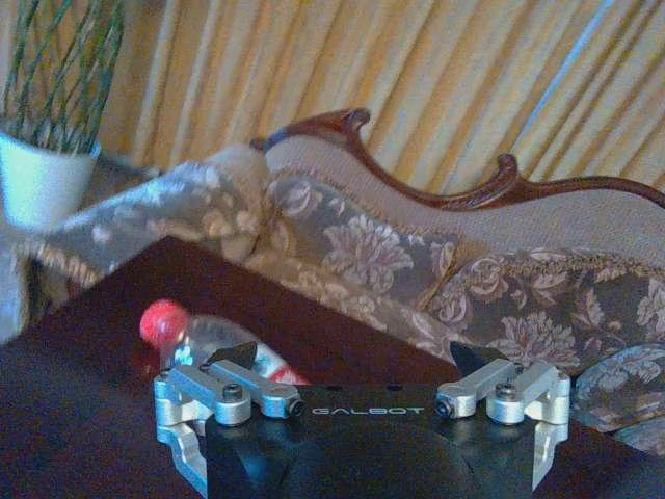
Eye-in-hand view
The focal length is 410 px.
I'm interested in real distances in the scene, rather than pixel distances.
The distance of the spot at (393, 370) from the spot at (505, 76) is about 71.5 inches.
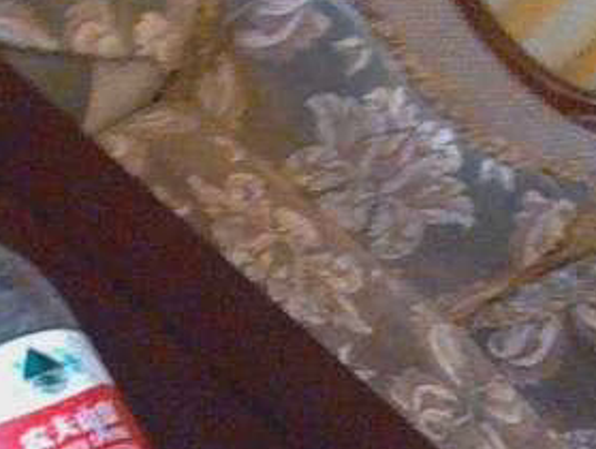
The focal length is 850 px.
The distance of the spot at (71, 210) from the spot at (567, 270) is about 44.8 inches.
